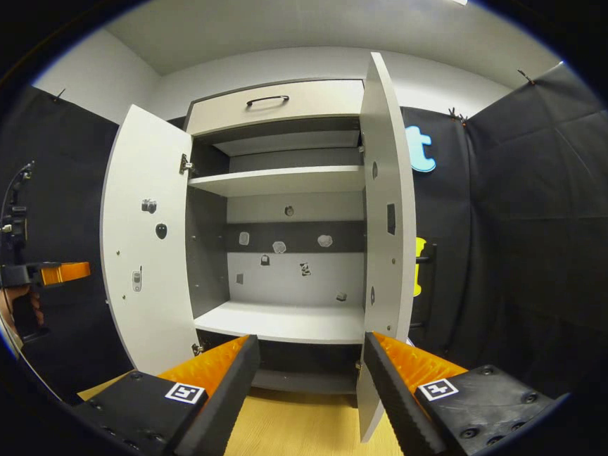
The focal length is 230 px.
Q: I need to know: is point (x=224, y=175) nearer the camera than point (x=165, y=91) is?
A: Yes.
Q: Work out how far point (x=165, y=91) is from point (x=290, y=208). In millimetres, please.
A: Around 804 mm.
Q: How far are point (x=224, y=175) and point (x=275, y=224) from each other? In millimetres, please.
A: Around 144 mm.
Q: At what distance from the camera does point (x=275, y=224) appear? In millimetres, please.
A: Around 374 mm.
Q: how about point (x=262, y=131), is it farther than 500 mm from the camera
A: No.
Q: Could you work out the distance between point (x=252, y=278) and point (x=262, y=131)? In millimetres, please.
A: Around 269 mm.
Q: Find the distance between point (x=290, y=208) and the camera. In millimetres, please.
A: Around 370 mm.
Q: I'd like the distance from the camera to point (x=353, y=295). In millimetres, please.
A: Around 353 mm.
